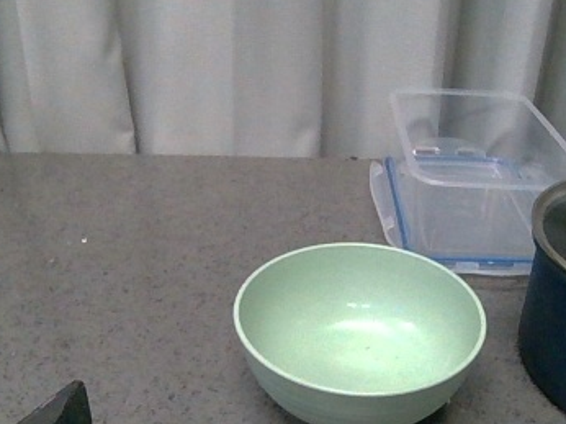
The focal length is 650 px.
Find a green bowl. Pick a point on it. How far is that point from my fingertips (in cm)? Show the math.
Where the fingertips would meet: pixel (343, 398), depth: about 10.0 cm
Green bowl: pixel (362, 334), depth: about 41.7 cm
Ahead = object depth - fingertip depth = 41.7 - 10.0 = 31.7 cm
Right of the fingertips: about 3.7 cm
Down from the fingertips: about 3.0 cm
Distance = sqrt(ahead^2 + right^2 + down^2) = sqrt(31.7^2 + 3.7^2 + 3.0^2) = 32.1 cm
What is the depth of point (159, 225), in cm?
56.9
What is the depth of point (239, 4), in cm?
61.3
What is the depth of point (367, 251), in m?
0.418
